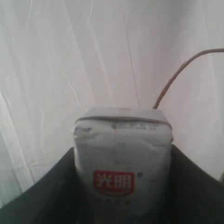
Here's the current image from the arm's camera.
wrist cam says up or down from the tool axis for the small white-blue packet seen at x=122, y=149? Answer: Up, as the camera sees it.
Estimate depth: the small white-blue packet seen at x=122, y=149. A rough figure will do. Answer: Its depth is about 0.09 metres.
